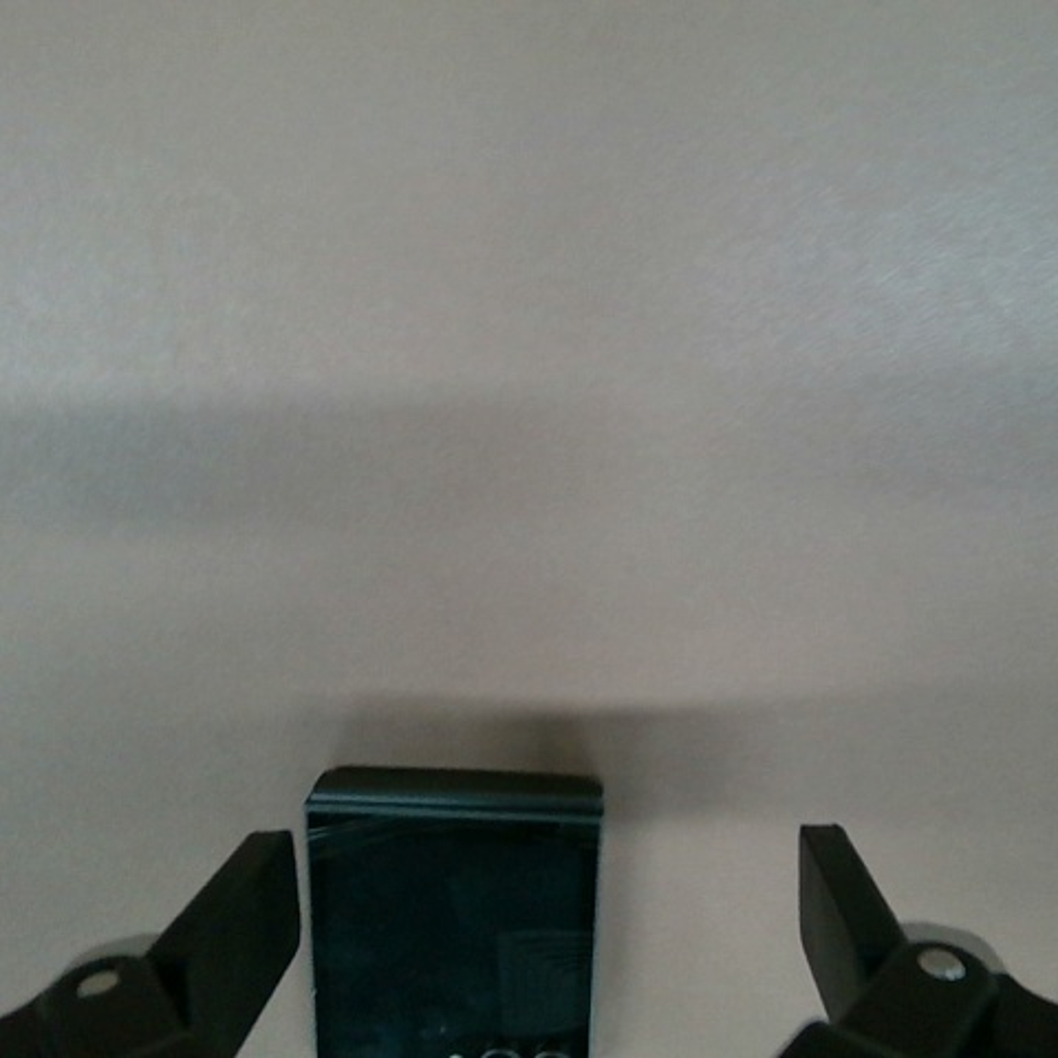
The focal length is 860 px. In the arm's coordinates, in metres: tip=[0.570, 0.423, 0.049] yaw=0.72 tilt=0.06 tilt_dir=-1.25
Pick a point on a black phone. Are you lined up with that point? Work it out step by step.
Black phone: at (457, 915)
Where the gripper would land: (564, 737)
Offset right in the image ≈ -0.025 m
Offset up in the image ≈ -0.038 m
Image right, in the arm's axes = (cos(yaw), sin(yaw)) = (cos(0.72), sin(0.72)) = (0.752, 0.659)
Image up, in the arm's axes = (-sin(yaw), cos(yaw)) = (-0.659, 0.752)
Move = offset right × image right + offset up × image up = -0.025 × (0.752, 0.659) + (-0.038) × (-0.659, 0.752) = (0.006, -0.045) m
New position = tip + move = (0.570, 0.423) + (0.006, -0.045) = (0.576, 0.378) m
Length of the move = √(0.006² + (-0.045)²) = 0.045 m
Lined up (within 0.02 m)? 0.045 ≥ 0.02, so no
